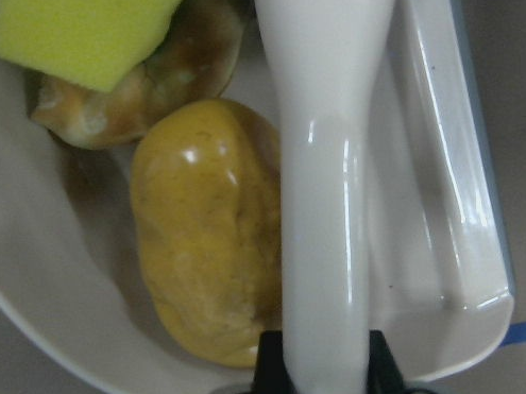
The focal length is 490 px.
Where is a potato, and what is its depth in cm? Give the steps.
Position in the image: (209, 257)
Edges: (204, 100), (207, 360)
Size in the image = √((207 - 204)² + (360 - 100)²) = 260 px
Physical size ≈ 8.2 cm
Depth = focal length · physical size / size in the image = 490 · 8.2 / 260 = 15.5 cm
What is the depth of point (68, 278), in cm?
16.8
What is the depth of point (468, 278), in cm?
20.4
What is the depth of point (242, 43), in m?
0.187
